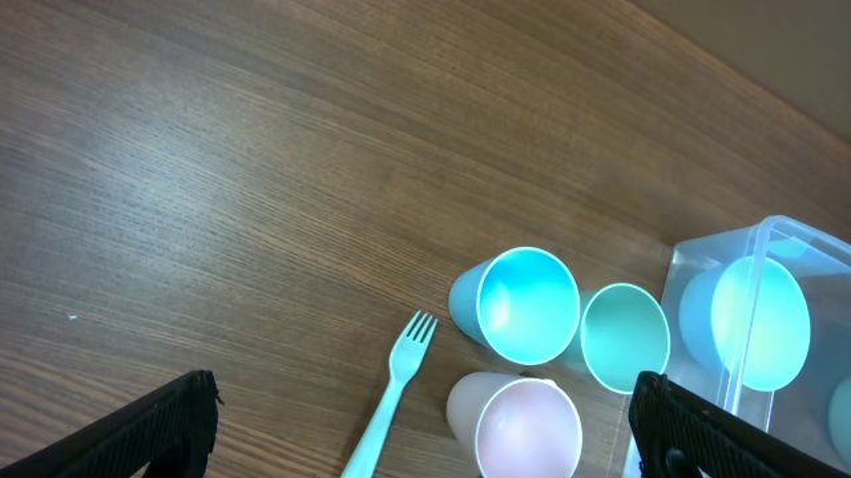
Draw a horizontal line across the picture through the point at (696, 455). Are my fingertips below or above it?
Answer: above
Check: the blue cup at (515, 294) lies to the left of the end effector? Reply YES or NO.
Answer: NO
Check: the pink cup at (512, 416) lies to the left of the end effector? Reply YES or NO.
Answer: NO
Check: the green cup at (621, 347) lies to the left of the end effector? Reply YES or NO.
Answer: NO
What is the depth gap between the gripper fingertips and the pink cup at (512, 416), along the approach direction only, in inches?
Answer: 5.5 in
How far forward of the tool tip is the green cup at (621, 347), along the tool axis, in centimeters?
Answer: 19.2 cm
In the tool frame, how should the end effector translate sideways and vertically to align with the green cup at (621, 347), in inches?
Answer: 6.0 in right / 5.9 in down
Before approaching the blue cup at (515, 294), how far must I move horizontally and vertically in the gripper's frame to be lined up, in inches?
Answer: 2.8 in right / 4.8 in down
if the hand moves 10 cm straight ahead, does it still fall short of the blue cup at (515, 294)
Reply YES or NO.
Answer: YES
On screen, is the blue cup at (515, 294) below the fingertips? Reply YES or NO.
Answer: NO
